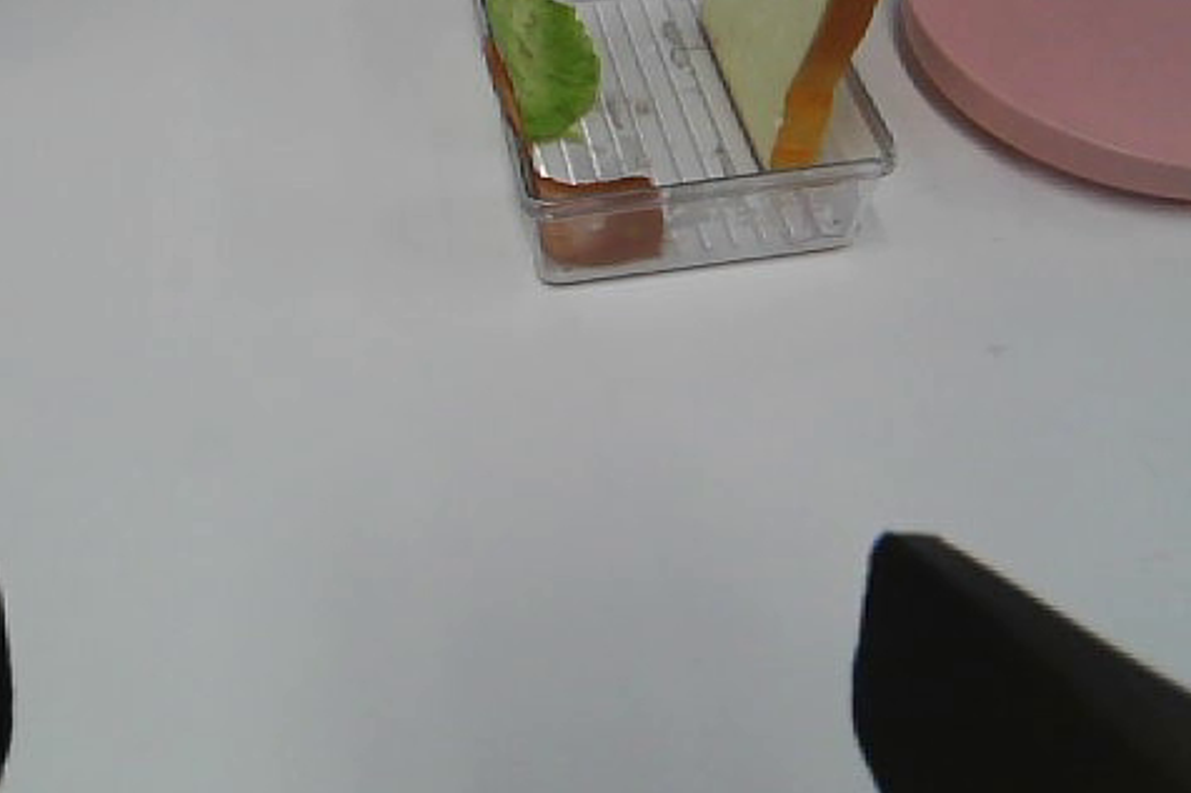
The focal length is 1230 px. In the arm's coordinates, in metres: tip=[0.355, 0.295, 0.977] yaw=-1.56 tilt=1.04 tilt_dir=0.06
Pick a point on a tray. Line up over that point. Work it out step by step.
Tray: pixel (646, 206)
Where the gripper would land: below the picture
Offset right in the picture ≈ 0.067 m
Offset up in the picture ≈ 0.246 m
Picture right, in the arm's axes = (cos(yaw), sin(yaw)) = (cos(-1.56), sin(-1.56)) = (0.011, -1.000)
Picture up, in the arm's axes = (-sin(yaw), cos(yaw)) = (1.000, 0.011)
Move = offset right · picture right + offset up · picture up = 0.067 · (0.011, -1.000) + 0.246 · (1.000, 0.011) = (0.247, -0.064) m
Target = tip + move = (0.355, 0.295) + (0.247, -0.064) = (0.602, 0.231) m
Length of the move = √(0.247² + (-0.064)²) = 0.255 m
Already lined up (within 0.02 m)? 0.255 ≥ 0.02, so no
